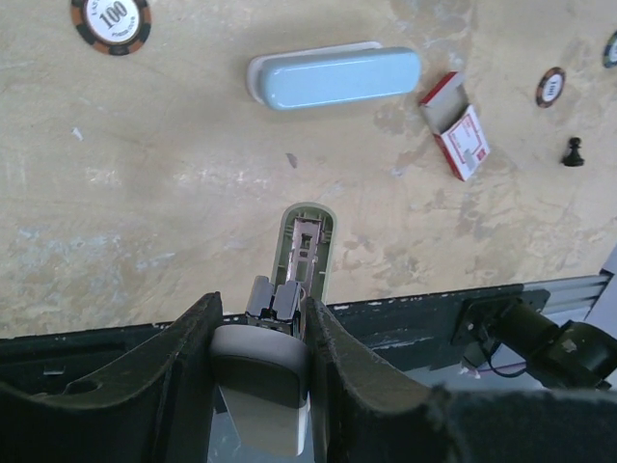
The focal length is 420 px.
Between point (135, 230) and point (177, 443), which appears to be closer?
point (177, 443)

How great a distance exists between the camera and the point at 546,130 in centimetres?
46.7

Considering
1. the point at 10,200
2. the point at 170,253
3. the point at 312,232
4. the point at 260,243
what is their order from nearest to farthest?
the point at 312,232 → the point at 10,200 → the point at 170,253 → the point at 260,243

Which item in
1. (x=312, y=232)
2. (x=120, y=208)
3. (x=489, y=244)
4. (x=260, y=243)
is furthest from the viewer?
(x=489, y=244)

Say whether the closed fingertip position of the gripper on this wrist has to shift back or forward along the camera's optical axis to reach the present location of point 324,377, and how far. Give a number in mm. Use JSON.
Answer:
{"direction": "back", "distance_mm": 57}

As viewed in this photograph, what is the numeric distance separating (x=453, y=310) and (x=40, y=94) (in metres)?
0.490

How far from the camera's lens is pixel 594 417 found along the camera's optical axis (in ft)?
0.109

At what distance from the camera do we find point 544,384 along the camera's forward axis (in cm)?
51.4

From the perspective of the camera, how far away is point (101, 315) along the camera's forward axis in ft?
0.955

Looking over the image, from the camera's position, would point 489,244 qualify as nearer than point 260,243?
No

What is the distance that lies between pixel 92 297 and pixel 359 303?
0.845 ft

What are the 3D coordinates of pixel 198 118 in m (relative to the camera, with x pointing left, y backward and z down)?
(0.072, -0.264, -0.073)

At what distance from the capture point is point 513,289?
1.942 feet

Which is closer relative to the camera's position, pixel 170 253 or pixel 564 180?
pixel 170 253

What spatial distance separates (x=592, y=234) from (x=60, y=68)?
0.722 metres

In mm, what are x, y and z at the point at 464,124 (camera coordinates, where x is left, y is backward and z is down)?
(-138, -378, -95)

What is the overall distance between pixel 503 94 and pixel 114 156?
35.3 cm

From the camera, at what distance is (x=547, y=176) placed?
510mm

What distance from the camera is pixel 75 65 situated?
217mm

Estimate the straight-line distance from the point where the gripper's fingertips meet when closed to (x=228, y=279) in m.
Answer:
0.194

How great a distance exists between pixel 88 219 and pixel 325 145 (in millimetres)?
178

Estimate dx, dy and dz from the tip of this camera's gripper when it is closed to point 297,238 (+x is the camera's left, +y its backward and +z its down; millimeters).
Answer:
(-10, -58, -22)

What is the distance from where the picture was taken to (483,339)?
0.580 m

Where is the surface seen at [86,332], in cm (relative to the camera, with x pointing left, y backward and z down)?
(16.1, -28.9, 7.3)

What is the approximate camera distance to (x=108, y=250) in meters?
0.272

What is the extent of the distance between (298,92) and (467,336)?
44.5 cm

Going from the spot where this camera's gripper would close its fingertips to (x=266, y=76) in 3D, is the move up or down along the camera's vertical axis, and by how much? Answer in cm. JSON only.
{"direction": "up", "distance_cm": 11.6}
